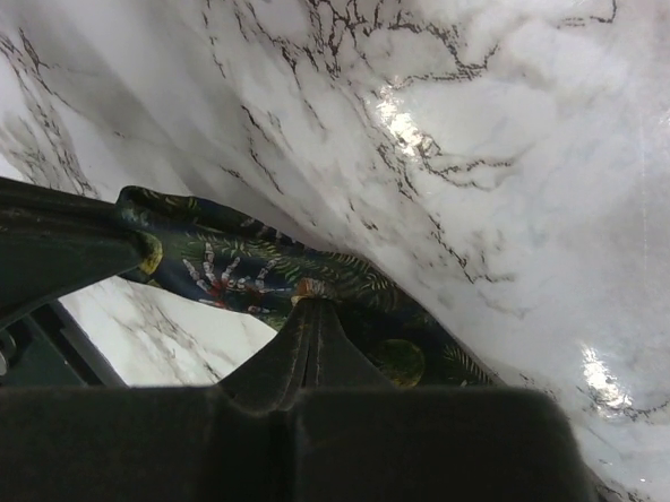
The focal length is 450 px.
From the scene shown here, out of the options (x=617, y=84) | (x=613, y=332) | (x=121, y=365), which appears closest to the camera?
(x=617, y=84)

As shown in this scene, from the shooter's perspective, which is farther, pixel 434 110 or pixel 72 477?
pixel 434 110

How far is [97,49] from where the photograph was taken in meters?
0.15

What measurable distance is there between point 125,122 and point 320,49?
85 mm

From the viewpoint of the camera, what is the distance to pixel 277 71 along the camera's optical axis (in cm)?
12.9

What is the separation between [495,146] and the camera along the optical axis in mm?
111

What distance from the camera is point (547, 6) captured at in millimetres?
96

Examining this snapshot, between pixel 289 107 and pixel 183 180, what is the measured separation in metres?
0.05

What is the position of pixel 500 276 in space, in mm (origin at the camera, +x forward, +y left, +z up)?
(124, -46, -7)

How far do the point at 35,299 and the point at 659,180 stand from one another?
0.505 ft

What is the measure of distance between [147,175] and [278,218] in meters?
0.06

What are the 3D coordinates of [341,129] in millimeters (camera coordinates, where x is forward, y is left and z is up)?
(127, -2, 35)

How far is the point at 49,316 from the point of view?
0.26 metres

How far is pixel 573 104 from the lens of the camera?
0.331 feet

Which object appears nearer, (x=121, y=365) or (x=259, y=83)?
(x=259, y=83)

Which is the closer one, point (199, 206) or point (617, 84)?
point (617, 84)

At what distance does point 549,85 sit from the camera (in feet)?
0.33

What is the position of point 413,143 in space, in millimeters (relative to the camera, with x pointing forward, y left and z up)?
(120, -21, 29)

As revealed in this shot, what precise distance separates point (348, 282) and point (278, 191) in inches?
1.47

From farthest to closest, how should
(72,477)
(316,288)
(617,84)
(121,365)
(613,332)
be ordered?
1. (121,365)
2. (316,288)
3. (613,332)
4. (617,84)
5. (72,477)

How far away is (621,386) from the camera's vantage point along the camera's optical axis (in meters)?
0.12

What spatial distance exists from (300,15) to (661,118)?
0.09m

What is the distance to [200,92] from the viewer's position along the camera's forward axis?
0.468 ft
